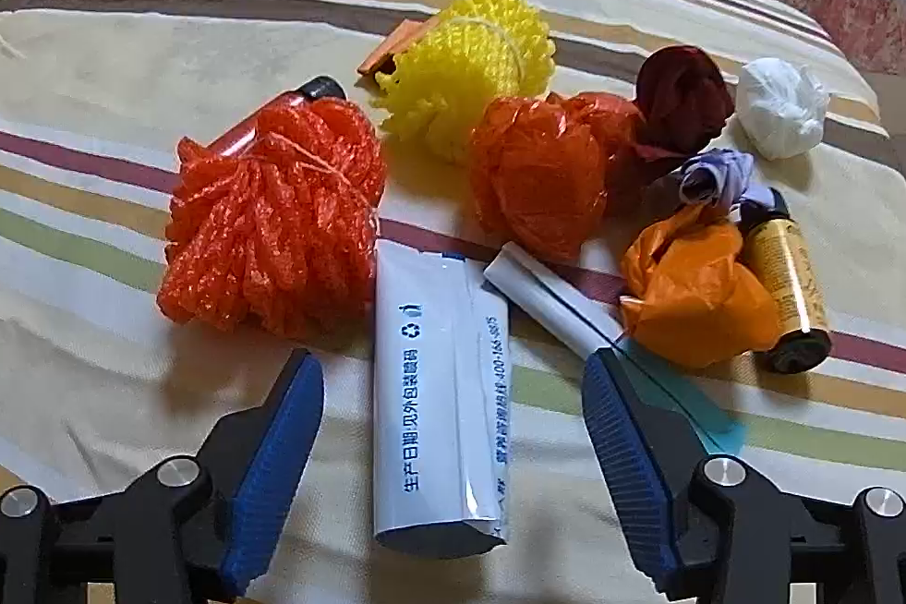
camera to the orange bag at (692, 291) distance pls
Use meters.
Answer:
Its depth is about 0.136 meters.
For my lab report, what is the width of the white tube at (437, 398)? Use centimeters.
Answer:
The white tube at (437, 398): about 3.4 centimeters.
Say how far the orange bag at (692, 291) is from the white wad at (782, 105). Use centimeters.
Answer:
It's about 14.0 centimeters.
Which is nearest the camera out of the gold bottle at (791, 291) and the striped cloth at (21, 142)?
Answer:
The gold bottle, it seems.
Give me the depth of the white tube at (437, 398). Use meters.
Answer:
It's about 0.127 meters away.
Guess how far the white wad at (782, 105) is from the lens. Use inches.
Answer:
Approximately 8.7 inches.
